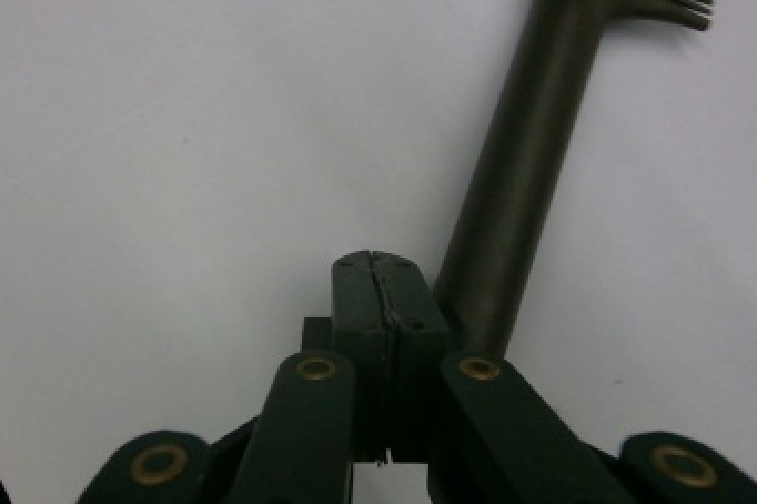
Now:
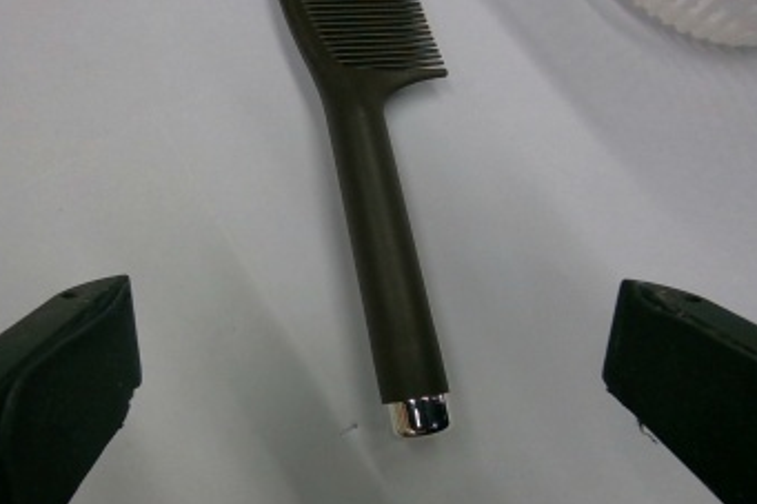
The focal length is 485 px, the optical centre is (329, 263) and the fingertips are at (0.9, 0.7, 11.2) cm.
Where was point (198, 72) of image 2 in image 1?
out of view
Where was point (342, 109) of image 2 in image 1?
[555, 1]
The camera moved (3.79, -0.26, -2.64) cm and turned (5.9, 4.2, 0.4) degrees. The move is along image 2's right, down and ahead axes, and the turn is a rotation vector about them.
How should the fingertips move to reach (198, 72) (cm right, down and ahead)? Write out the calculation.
In image 1: out of view, so can't triangulate
Depth ≈ 16.8 cm
Right of the camera = (x - centre x) · depth / focal length = (198 - 329) · 16.8 / 485 = -4.5 cm
Down from the camera = (y - centre y) · depth / focal length = (72 - 263) · 16.8 / 485 = -6.6 cm
From the fingertips = (right, down, depth) - fingertips = (-4.5, -6.6, 16.8) - (0.9, 0.7, 11.2) = (-5.4, -7.3, 5.6) cm
Is that point where the fingertips would close? no
